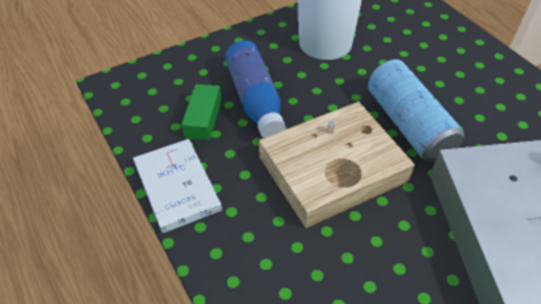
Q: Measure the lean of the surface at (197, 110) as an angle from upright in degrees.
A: 90 deg.
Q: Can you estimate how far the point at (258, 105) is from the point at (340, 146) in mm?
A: 109 millimeters.
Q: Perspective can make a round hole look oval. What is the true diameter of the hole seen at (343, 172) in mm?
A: 40 millimeters.
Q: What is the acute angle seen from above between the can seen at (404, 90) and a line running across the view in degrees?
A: 68 deg.
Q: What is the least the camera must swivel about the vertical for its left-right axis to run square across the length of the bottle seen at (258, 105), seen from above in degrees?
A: 15 deg.
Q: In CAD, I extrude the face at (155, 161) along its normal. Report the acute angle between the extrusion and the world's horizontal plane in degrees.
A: 90 deg.
